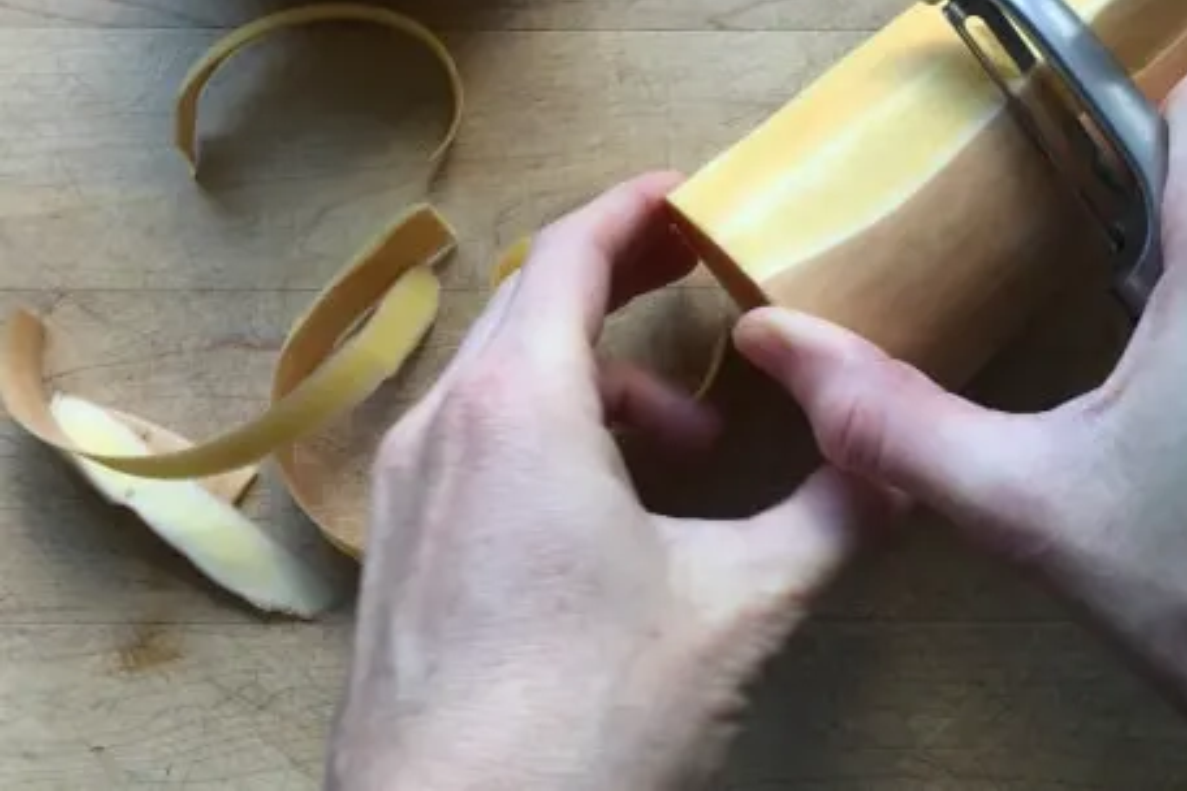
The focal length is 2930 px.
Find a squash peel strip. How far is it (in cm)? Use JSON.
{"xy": [334, 326], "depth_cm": 62.6}
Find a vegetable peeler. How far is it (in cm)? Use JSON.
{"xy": [1058, 94], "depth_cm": 55.5}
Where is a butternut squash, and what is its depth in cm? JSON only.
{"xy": [948, 147], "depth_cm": 55.7}
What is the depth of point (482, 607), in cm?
51.9
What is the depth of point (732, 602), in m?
0.525
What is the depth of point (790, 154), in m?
0.563
